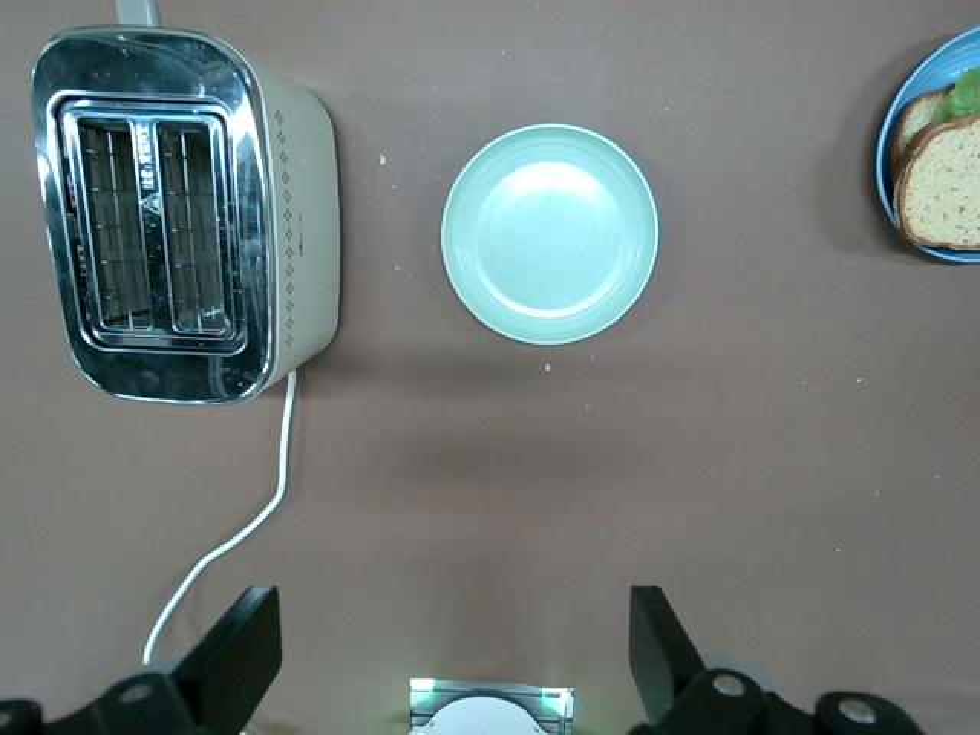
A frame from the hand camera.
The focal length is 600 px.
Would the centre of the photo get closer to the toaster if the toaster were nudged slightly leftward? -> No.
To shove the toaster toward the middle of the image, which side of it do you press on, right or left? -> Left.
